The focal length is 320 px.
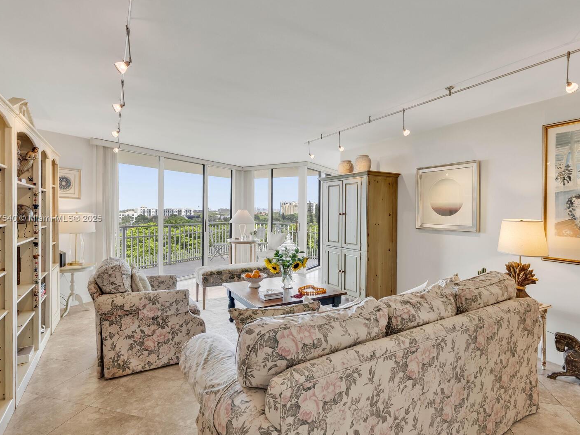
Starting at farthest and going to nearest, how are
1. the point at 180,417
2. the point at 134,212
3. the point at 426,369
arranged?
the point at 134,212, the point at 180,417, the point at 426,369

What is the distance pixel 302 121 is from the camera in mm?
3647

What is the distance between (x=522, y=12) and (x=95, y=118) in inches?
156

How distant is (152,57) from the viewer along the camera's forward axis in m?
2.21

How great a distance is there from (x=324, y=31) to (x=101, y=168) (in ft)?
13.7

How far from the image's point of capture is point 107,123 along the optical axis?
12.7 ft

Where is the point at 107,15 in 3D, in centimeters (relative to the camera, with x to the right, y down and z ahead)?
(-98, -109, 176)

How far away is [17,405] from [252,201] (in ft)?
17.4

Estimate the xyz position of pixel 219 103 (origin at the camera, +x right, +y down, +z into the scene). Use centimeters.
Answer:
(-67, -109, 308)

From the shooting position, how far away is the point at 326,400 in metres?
1.20

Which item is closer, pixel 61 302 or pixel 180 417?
pixel 180 417

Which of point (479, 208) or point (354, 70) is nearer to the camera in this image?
point (354, 70)

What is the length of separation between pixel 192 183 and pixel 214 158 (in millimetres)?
653

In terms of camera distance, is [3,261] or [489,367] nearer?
[489,367]

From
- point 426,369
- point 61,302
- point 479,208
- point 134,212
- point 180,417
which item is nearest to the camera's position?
point 426,369

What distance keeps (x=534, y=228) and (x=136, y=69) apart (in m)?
3.38

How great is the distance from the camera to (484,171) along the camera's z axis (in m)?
3.34

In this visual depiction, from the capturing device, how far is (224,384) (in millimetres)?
1415

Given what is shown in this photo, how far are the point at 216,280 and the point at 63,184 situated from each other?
2440mm

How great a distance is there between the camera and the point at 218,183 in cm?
682

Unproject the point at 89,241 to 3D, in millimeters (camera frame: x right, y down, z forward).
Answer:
(-2895, 355, 4712)

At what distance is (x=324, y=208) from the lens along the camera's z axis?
4.78 metres

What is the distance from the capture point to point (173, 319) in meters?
2.80
